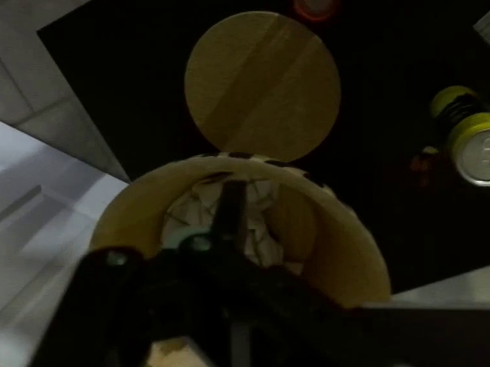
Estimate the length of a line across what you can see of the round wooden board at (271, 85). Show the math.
Physical size ≈ 18.4 cm
Opposite edges: (185, 70), (341, 98)
Size in the image = √((341 − 185)² + (98 − 70)²) = 158 px
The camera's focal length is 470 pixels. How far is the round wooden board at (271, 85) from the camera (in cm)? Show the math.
Distance = focal length × physical size ÷ size in the image = 470 × 18.4 ÷ 158 = 54.7 cm
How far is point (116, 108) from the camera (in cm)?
58.3
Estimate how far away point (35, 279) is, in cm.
105.1
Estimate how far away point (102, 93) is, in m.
0.578
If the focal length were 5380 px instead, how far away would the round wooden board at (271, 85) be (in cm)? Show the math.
Distance = focal length × physical size ÷ size in the image = 5380 × 18.4 ÷ 158 = 626.5 cm
